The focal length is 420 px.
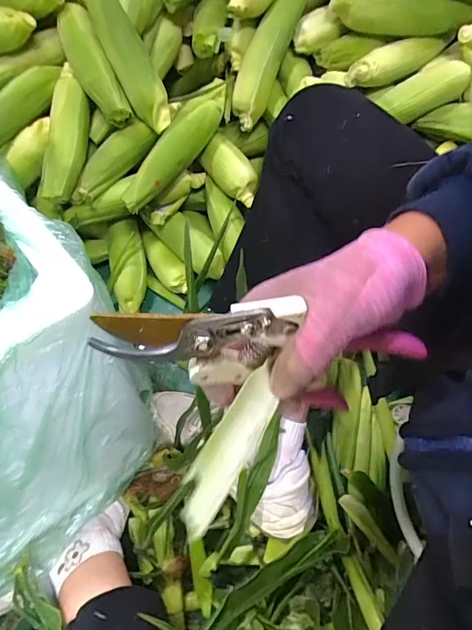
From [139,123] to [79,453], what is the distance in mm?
471

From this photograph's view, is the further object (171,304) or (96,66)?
(171,304)

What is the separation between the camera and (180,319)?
8.99 inches

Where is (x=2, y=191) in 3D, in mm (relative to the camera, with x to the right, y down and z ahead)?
(-231, -122, 402)

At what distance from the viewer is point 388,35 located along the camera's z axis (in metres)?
0.66

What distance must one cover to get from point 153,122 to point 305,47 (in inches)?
10.40

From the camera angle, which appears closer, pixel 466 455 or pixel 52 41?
pixel 466 455

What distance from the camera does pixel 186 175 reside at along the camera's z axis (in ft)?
2.16

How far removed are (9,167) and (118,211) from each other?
0.16 meters

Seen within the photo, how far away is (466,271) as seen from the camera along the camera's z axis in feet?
1.07

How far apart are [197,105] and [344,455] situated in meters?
0.55

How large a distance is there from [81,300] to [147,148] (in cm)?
41.6

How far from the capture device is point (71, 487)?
1.417ft

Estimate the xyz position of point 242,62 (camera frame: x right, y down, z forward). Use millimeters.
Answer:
(9, -397, 662)

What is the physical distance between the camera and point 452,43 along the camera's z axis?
24.24 inches

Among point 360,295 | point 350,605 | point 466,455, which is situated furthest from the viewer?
point 350,605

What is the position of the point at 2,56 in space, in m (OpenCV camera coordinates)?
(-0.350, -0.387, 0.609)

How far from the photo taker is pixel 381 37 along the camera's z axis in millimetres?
651

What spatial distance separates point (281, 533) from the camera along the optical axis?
53.2 cm

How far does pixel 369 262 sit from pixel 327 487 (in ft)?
1.38

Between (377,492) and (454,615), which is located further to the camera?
(377,492)

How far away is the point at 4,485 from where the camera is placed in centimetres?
34.7

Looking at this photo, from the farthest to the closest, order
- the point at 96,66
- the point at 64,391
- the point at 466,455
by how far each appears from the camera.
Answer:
the point at 96,66 > the point at 64,391 > the point at 466,455
